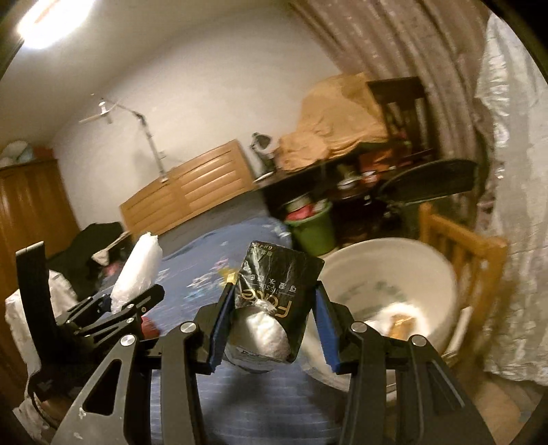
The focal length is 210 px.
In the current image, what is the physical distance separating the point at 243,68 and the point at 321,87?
2.932 ft

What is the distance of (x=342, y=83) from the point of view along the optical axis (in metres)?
1.26

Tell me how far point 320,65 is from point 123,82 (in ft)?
7.42

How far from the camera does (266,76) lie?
1.72 metres

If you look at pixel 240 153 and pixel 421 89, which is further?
pixel 240 153

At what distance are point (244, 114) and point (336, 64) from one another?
107.6cm

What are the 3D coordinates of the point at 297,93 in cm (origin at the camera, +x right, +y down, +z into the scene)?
(24.1, -143.5, 180.8)

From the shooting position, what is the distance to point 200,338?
75mm

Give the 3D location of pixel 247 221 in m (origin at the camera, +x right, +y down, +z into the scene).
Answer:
(-0.128, -0.058, 1.023)

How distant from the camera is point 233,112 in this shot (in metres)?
1.82

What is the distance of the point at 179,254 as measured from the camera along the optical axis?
3.324 feet

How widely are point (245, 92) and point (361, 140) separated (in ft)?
4.41

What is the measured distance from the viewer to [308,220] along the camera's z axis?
4.441ft

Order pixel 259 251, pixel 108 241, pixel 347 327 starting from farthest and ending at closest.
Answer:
pixel 108 241, pixel 259 251, pixel 347 327

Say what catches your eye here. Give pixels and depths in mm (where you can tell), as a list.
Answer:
- foam [137,270]: 178 mm
- wooden chair [462,246]
- black tissue pack [277,301]: 108 mm
- green bucket [313,233]: 1397 mm

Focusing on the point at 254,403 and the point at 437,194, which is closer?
the point at 254,403

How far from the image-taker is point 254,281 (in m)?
0.11

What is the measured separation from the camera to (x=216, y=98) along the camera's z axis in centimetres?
175.0
